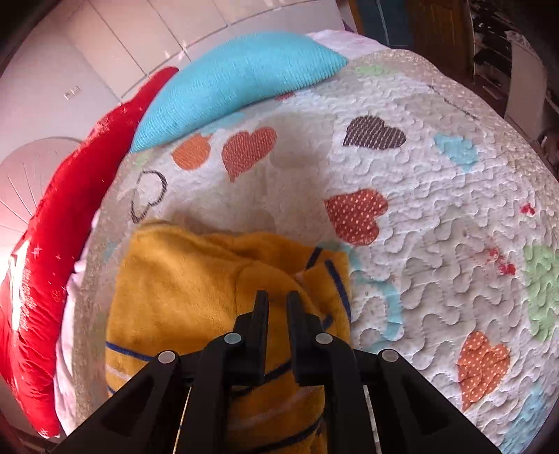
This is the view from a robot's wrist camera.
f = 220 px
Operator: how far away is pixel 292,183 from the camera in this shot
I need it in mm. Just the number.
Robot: 221
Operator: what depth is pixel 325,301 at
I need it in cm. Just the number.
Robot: 13.1
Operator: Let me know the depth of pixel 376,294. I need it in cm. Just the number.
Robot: 14.1
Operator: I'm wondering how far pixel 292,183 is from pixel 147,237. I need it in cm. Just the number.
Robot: 16.0
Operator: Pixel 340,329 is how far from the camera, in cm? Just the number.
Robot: 12.5
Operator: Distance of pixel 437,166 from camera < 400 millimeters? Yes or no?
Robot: Yes.
